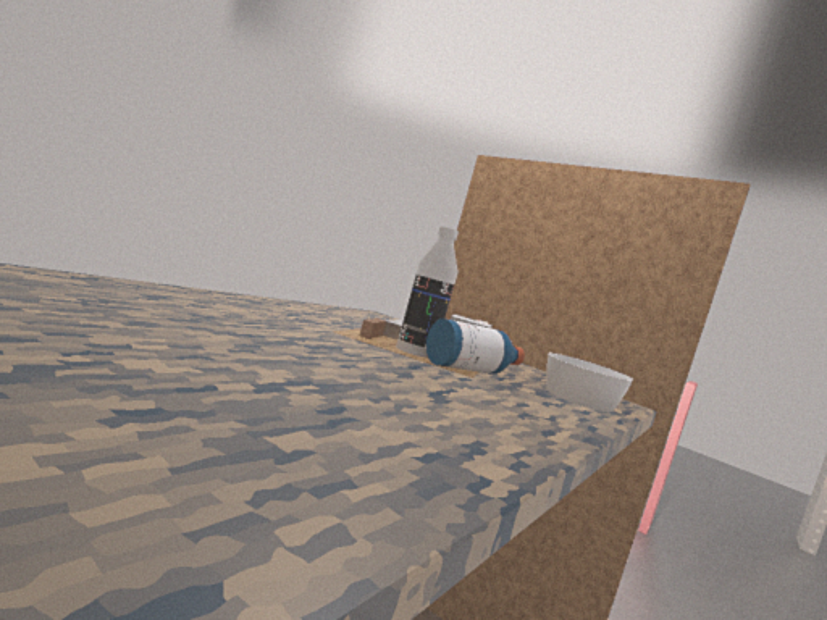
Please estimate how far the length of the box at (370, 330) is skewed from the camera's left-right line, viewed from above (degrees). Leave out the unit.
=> 75
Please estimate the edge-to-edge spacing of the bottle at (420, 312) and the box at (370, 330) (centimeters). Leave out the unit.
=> 4
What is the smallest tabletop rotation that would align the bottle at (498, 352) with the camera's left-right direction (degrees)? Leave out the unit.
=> 31
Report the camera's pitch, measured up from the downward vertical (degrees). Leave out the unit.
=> 85
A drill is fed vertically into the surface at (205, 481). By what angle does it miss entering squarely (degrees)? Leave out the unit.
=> 0
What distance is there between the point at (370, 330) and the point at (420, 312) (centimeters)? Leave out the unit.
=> 9
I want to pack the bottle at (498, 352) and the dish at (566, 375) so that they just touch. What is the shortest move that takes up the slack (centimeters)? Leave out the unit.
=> 4
